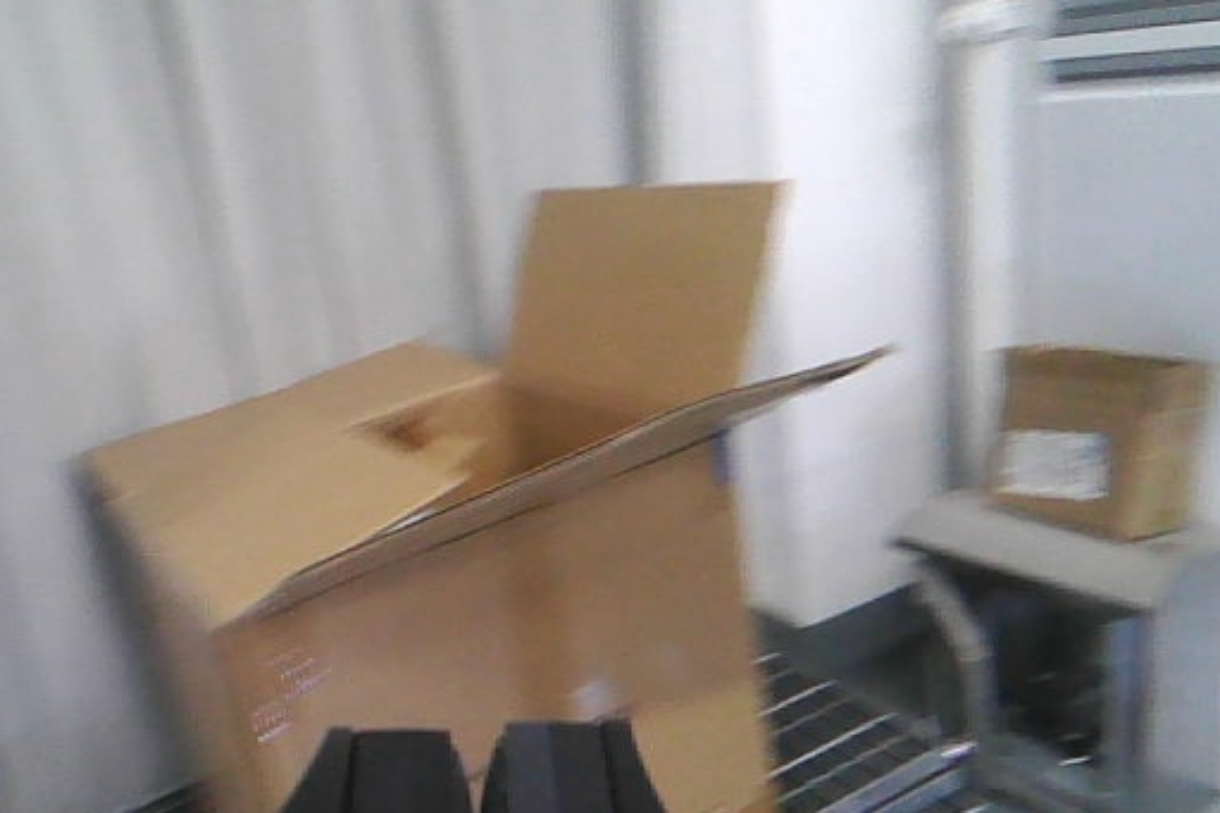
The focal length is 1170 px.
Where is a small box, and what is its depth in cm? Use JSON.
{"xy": [1099, 442], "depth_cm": 132.3}
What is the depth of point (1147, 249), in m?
1.346
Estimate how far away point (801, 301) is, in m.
1.618
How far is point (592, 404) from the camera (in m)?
1.234
